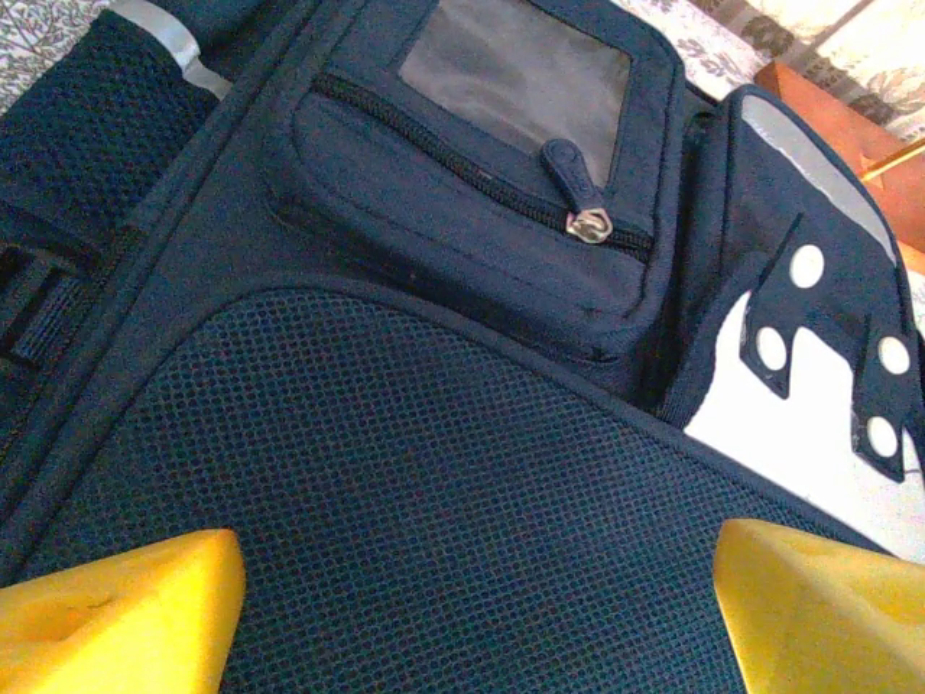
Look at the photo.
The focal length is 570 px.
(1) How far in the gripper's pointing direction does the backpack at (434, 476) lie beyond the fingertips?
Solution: about 2.7cm
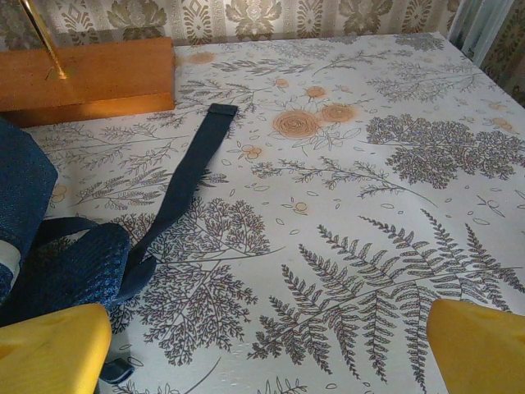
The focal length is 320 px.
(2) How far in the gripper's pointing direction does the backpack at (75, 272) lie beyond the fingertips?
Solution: about 4.8cm
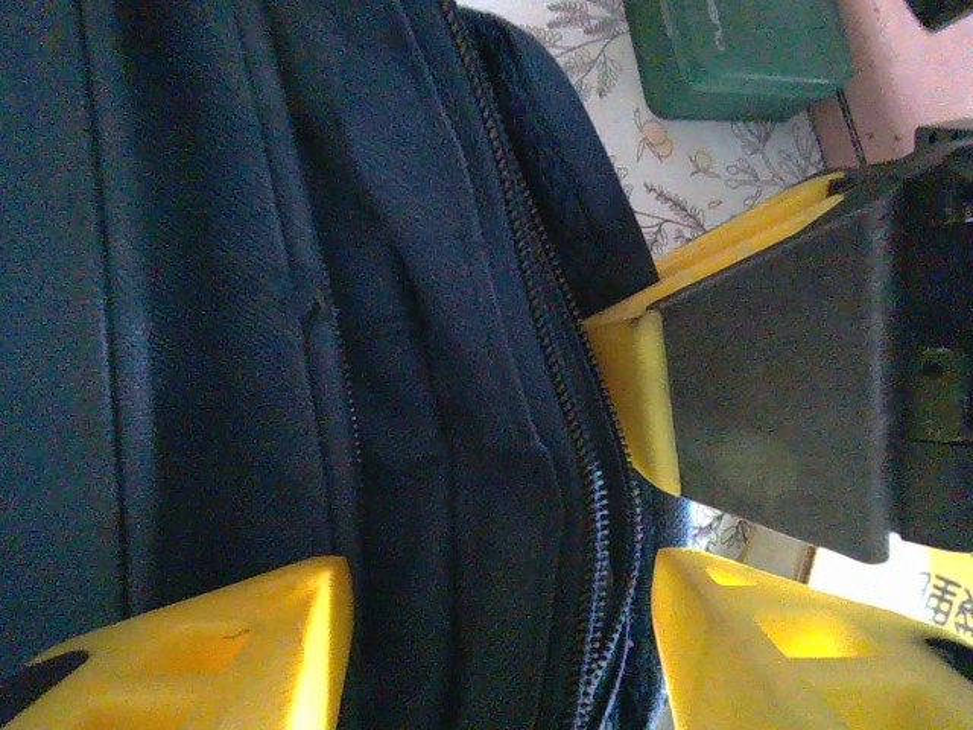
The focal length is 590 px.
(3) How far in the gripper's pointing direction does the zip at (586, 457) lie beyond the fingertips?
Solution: about 0.6cm
